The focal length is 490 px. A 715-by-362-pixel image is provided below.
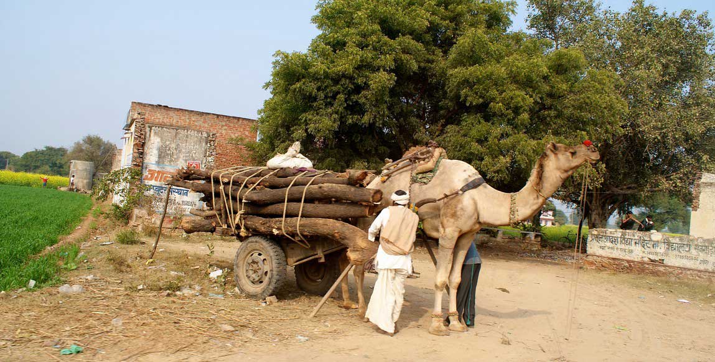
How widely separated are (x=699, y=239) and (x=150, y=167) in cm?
1620

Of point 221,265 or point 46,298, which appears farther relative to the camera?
point 221,265

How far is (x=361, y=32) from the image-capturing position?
1462 centimetres

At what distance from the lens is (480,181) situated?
6500 millimetres

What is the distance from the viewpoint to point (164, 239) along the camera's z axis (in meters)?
14.1

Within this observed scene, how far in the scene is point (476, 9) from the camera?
16.4 meters

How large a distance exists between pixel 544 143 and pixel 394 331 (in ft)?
29.6

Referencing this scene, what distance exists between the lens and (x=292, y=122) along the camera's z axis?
15.3 metres

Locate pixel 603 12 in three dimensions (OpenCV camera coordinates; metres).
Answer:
(10.15, -6.96, 20.17)

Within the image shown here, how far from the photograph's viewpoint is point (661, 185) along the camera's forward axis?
18.5 m

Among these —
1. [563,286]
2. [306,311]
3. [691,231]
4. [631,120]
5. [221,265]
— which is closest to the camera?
[306,311]

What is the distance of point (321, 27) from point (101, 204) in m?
14.2

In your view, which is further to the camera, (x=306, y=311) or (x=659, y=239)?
(x=659, y=239)

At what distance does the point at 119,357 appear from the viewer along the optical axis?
437cm

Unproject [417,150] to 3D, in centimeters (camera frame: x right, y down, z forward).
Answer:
(86, -43, 702)

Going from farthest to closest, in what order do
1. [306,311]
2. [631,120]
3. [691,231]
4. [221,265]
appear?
1. [631,120]
2. [691,231]
3. [221,265]
4. [306,311]

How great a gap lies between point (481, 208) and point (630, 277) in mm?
9084

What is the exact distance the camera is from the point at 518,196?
633cm

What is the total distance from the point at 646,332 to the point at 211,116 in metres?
15.2

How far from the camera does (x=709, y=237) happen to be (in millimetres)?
12547

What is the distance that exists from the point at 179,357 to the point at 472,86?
1218 cm

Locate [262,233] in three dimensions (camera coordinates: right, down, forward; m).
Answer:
(-1.40, 0.78, 7.22)

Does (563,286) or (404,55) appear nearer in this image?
(563,286)
